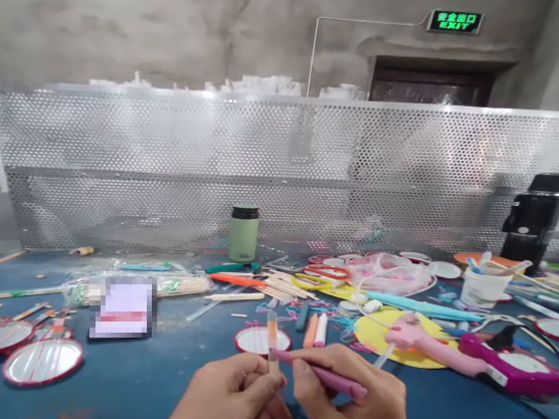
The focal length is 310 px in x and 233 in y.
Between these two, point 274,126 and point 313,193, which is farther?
point 313,193

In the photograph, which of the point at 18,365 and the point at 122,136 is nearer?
the point at 18,365

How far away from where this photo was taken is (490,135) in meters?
0.901

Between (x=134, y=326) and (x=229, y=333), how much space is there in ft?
0.424

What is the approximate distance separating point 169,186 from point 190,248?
230mm

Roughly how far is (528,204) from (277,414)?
0.871 meters

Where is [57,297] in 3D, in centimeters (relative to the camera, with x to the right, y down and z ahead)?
(-38.1, 19.8, 48.1)

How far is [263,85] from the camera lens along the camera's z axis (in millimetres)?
2351

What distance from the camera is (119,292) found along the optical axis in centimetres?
46.1

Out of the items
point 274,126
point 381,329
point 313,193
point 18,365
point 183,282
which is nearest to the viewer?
point 18,365

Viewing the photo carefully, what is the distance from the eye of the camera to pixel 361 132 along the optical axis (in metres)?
0.889

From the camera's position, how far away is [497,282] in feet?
1.887

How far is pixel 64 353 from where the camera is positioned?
311mm

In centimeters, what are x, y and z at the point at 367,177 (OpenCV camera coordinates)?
(23.9, -11.2, 92.0)

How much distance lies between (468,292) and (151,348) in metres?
0.560

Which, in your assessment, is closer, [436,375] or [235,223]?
[436,375]

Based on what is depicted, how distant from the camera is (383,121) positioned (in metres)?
0.881

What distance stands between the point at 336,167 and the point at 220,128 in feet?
1.095

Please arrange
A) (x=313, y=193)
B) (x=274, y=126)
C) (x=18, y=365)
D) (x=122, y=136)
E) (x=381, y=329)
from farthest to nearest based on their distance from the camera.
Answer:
(x=313, y=193) > (x=274, y=126) > (x=122, y=136) > (x=381, y=329) > (x=18, y=365)

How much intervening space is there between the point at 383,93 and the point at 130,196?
2428 millimetres

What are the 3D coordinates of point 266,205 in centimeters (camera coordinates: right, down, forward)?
(-4.2, -1.1, 91.1)

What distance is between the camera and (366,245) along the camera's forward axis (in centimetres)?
104.5

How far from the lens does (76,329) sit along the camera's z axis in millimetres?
381
